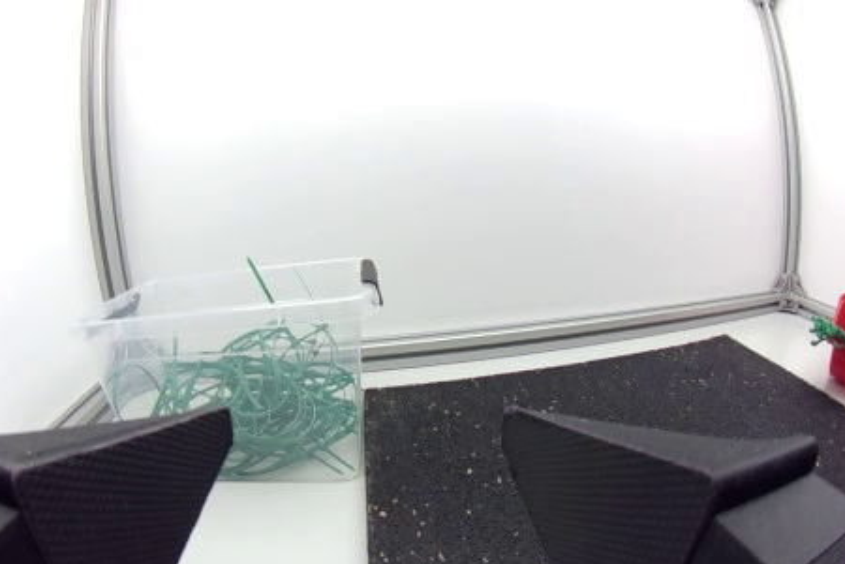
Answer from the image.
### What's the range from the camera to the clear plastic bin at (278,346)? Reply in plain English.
Close to 31.9 centimetres.

